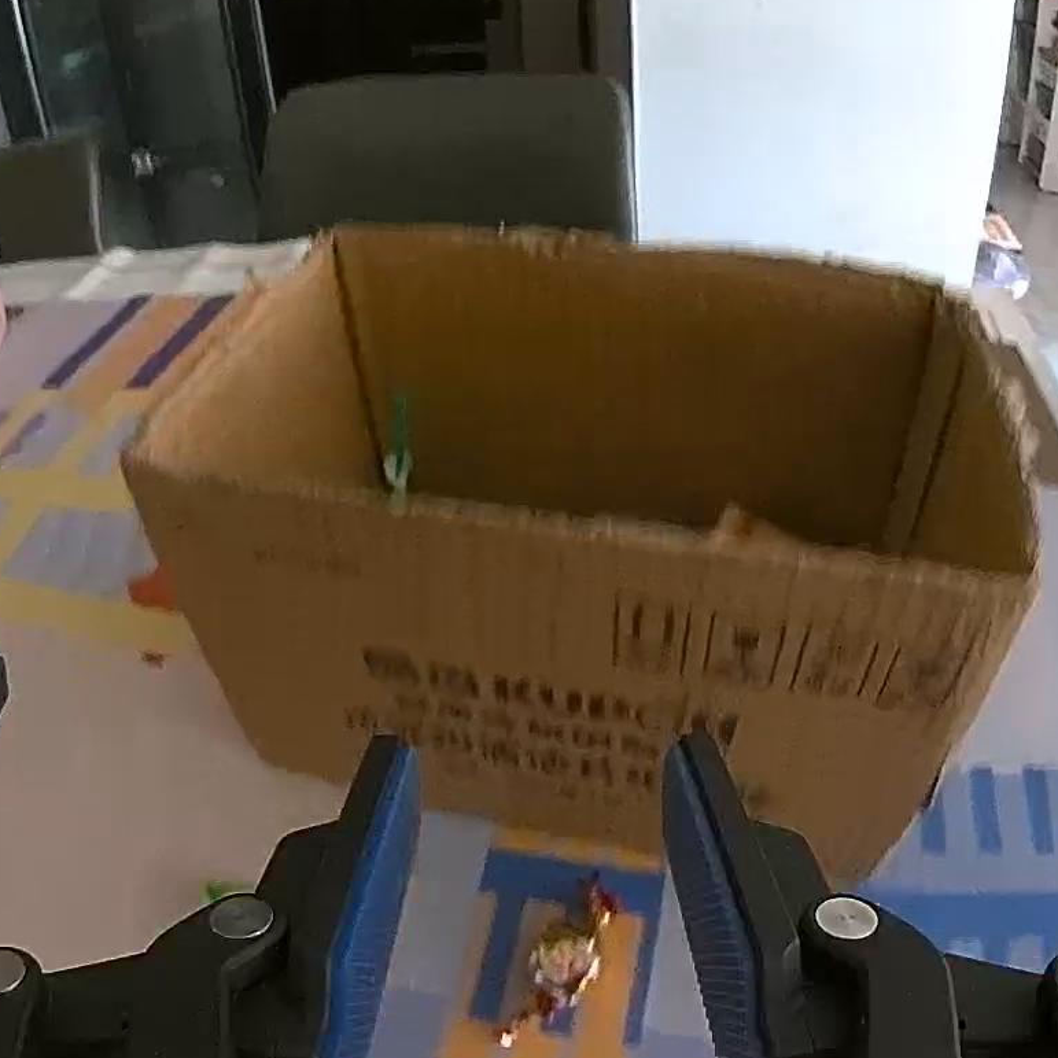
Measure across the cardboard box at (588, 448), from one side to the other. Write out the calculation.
Real span ~ 20.1 cm
Edge pixels: (539, 828), (616, 244)
Apparent span = sqrt((616 - 539)**2 + (828 - 244)**2) = 589 px
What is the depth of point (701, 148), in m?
1.259
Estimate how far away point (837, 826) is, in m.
0.232
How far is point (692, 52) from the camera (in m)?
1.152
